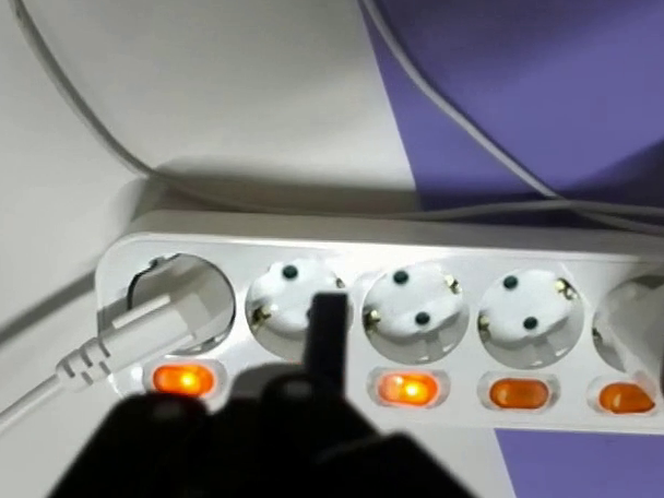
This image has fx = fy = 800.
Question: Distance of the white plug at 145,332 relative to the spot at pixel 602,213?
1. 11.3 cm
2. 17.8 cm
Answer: 2

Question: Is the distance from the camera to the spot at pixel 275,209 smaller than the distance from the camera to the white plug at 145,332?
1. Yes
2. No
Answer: 2

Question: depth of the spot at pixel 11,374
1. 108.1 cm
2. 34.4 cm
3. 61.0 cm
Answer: 2

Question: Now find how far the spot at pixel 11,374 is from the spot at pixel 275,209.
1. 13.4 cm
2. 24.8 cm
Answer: 1

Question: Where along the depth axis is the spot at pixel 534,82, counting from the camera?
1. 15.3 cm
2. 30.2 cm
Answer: 2

